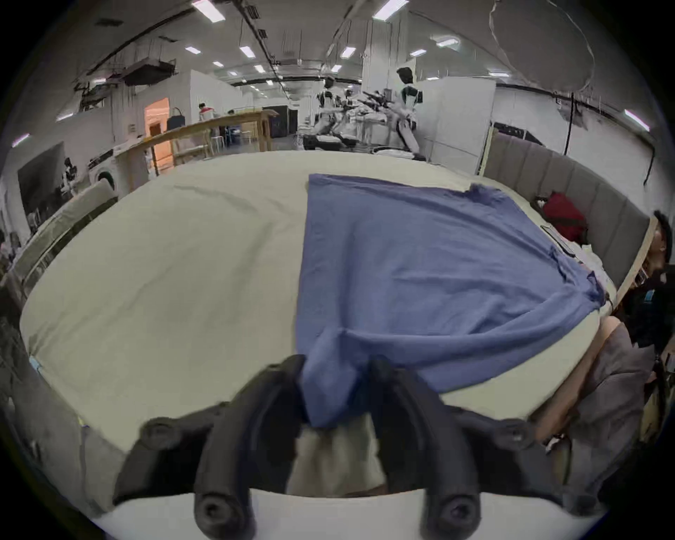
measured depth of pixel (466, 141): 2.090 m
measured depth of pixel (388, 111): 1.899 m
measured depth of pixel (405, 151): 2.225 m
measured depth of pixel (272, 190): 0.373 m
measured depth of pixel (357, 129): 3.991 m
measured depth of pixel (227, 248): 0.211 m
